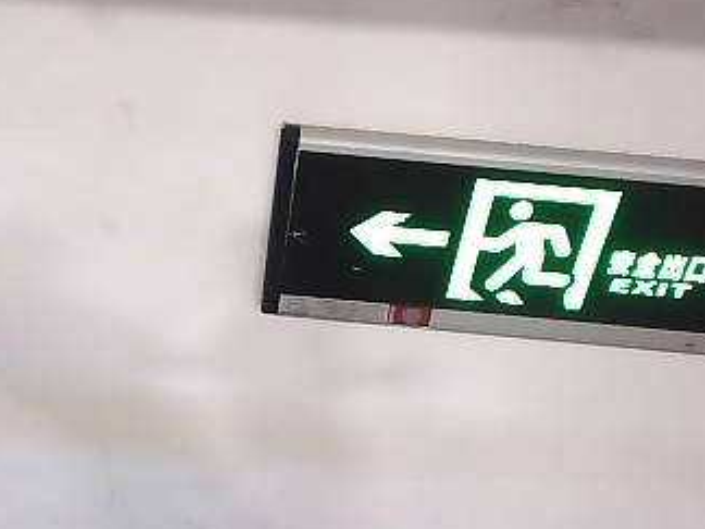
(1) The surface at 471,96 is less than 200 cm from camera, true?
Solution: yes
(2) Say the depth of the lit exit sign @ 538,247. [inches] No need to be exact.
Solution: 30 in
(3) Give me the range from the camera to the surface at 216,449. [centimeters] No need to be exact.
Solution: 85 cm
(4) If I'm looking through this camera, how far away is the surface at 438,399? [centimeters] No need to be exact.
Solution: 83 cm
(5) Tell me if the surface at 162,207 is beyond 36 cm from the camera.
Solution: yes
